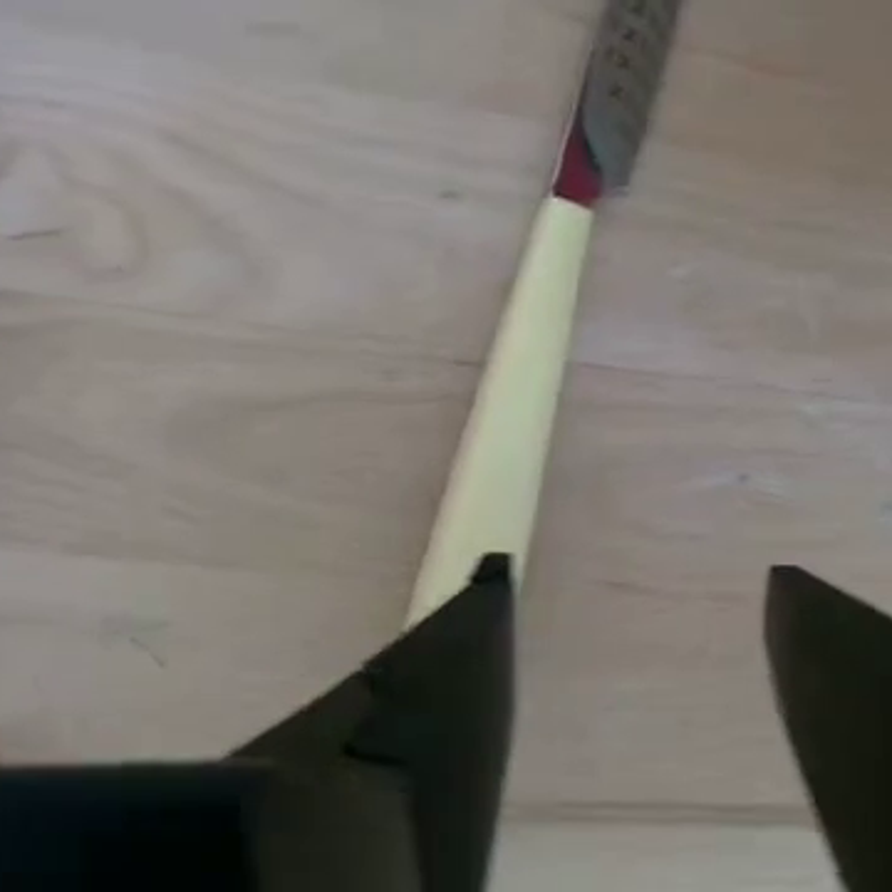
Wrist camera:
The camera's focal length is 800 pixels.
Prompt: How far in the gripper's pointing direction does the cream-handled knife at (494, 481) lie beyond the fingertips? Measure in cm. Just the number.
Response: 5.5

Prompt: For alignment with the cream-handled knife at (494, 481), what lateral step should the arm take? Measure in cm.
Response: left 2.4

